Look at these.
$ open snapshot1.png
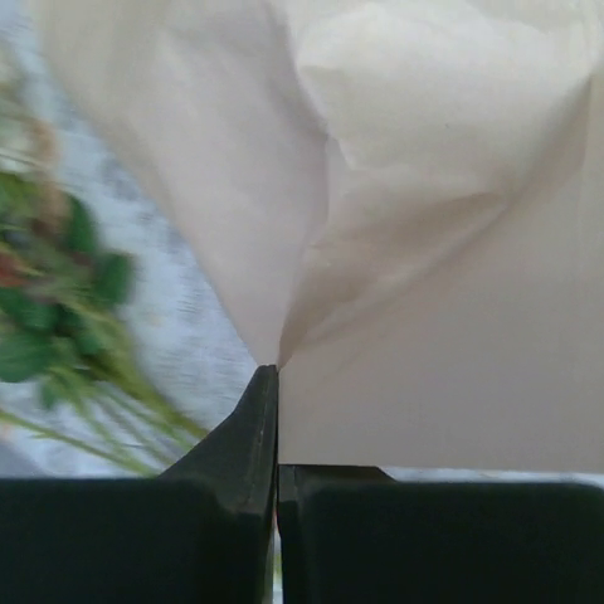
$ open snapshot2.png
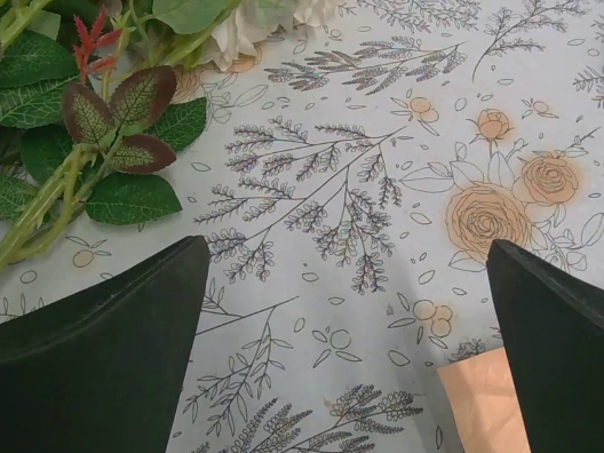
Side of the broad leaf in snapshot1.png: left.
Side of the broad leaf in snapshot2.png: left.
